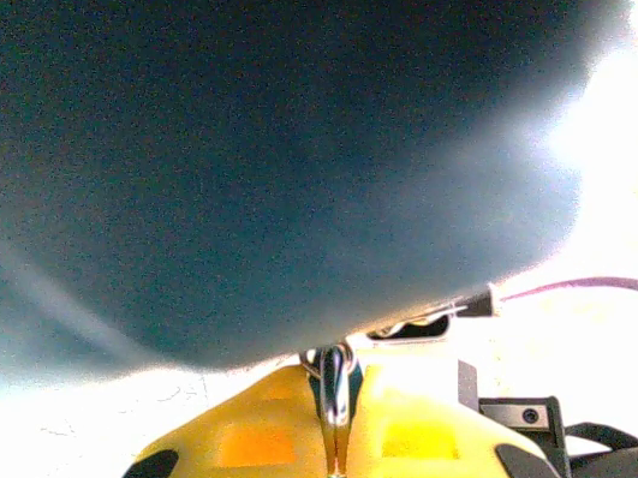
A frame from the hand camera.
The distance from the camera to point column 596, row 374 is 0.596 metres.
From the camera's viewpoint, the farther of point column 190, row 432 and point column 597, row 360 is point column 597, row 360.
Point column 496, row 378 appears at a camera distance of 0.627 metres.
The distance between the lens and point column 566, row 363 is 0.606 metres.
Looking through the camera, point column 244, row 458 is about 0.073 metres away.
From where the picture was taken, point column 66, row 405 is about 0.133 metres away.
